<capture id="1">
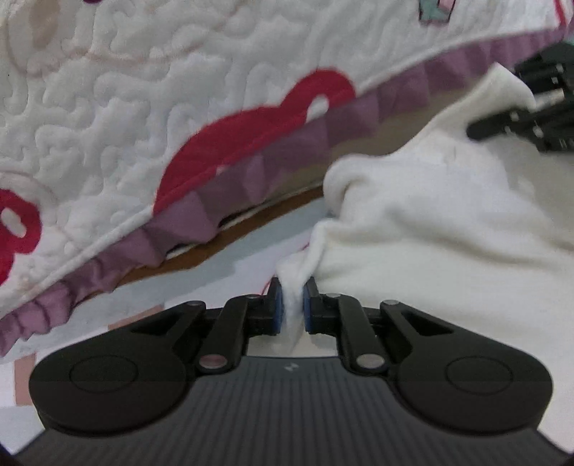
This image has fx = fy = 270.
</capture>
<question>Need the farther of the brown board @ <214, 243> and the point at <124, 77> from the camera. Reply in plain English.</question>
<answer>It's the brown board @ <214, 243>.</answer>
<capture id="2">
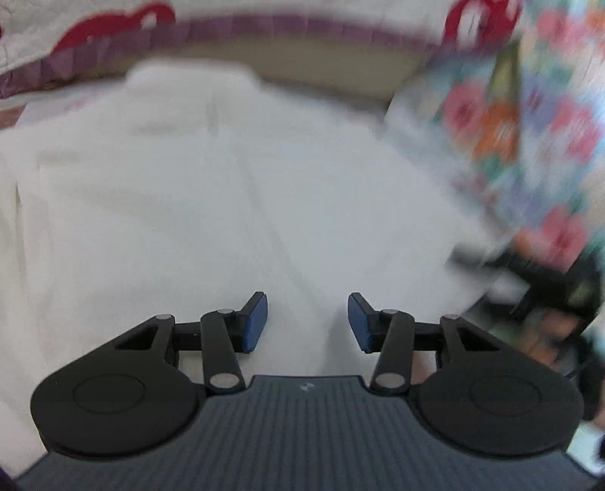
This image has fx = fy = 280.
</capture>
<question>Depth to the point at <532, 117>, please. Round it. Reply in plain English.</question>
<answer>That's 46 cm.</answer>
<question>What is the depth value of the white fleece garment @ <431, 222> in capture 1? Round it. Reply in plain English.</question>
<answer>About 15 cm from the camera.</answer>
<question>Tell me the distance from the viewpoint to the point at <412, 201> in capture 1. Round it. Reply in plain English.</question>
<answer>15 cm.</answer>
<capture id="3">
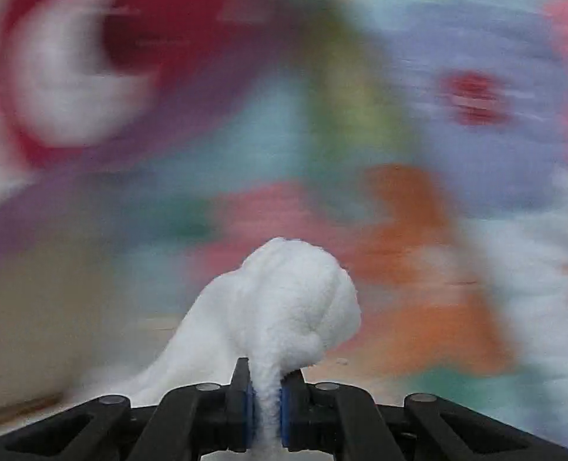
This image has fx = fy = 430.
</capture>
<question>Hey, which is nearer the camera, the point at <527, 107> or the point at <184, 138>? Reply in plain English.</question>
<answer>The point at <527, 107> is nearer.</answer>
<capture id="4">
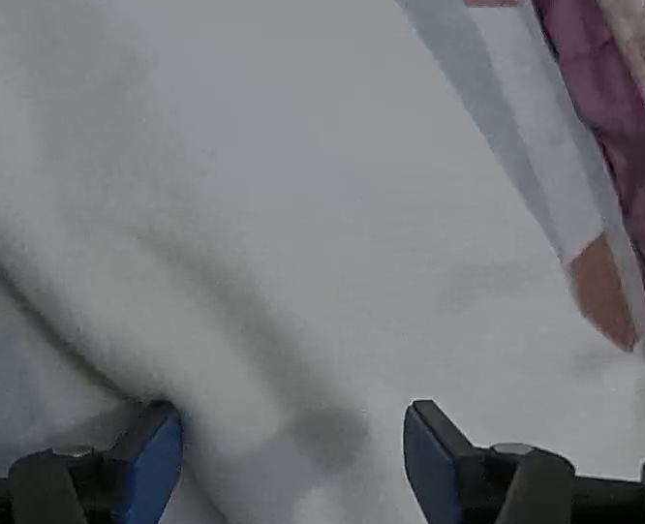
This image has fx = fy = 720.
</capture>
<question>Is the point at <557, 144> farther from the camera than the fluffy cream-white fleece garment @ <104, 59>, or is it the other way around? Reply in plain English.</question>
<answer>The point at <557, 144>, by depth.</answer>
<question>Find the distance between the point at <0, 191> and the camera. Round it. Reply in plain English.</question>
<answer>Around 13 cm.</answer>
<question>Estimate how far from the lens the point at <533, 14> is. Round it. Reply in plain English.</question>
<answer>Roughly 39 cm.</answer>
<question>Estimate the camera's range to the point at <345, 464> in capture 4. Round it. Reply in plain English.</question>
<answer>Approximately 17 cm.</answer>
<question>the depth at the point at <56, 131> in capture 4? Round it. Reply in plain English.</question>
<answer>14 cm or so.</answer>
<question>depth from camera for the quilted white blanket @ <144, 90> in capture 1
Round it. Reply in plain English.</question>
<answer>It's roughly 15 cm from the lens.</answer>
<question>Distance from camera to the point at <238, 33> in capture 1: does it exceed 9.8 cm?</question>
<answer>Yes</answer>
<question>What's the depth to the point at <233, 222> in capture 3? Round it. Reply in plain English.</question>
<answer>34 cm.</answer>
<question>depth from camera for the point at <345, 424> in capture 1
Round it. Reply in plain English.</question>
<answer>4 cm.</answer>
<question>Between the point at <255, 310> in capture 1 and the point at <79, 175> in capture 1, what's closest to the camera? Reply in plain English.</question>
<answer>The closer one is the point at <255, 310> in capture 1.</answer>
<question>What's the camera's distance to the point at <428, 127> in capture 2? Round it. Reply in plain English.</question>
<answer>50 cm, roughly.</answer>
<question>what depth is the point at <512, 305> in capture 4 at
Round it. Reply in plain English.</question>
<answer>The point at <512, 305> in capture 4 sits about 24 cm away.</answer>
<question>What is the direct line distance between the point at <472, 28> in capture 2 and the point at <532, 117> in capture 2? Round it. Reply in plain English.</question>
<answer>Around 27 cm.</answer>
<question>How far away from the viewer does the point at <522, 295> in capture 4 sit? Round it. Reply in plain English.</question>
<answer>Maybe 25 cm.</answer>
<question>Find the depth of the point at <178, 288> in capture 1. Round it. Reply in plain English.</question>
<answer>The point at <178, 288> in capture 1 sits about 19 cm away.</answer>
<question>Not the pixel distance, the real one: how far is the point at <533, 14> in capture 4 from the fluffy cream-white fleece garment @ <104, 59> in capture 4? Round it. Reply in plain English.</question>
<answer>roughly 31 cm</answer>
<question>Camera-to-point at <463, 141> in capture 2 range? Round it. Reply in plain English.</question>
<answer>Depth: 54 cm.</answer>
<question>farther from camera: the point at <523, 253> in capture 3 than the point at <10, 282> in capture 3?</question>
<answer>No</answer>
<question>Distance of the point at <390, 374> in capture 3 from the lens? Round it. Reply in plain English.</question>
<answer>It's roughly 33 cm from the lens.</answer>
